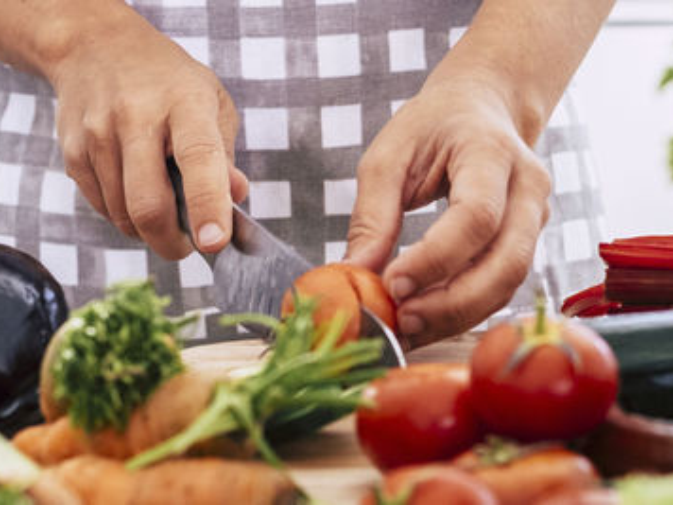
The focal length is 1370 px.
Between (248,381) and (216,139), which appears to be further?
(216,139)

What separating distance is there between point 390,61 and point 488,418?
0.97 meters

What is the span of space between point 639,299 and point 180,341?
1.77 ft

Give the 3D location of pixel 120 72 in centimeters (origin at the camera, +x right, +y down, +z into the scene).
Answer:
(-24, -20, 149)

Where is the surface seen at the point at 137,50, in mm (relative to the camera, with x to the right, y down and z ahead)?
(-220, -223, 1507)

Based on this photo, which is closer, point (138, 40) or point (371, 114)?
point (138, 40)

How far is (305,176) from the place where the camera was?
1.81 meters

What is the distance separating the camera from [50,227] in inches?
71.9

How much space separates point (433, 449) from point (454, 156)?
536 mm

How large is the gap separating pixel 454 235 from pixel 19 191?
30.3 inches

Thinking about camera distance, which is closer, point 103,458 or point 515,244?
point 103,458

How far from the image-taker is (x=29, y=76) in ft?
5.92

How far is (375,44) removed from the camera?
180 cm

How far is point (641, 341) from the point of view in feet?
3.61

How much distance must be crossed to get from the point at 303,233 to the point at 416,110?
0.40m

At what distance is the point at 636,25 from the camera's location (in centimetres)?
412

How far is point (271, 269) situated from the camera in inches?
50.4

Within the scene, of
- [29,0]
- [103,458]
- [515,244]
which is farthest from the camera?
[29,0]

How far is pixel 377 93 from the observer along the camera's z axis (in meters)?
1.80

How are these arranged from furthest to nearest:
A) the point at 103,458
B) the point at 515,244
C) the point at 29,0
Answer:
the point at 29,0 → the point at 515,244 → the point at 103,458

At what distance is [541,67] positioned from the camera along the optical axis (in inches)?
64.3

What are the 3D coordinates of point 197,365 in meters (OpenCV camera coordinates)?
(-0.14, 0.11, 1.35)

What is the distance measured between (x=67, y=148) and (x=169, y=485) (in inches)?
28.1
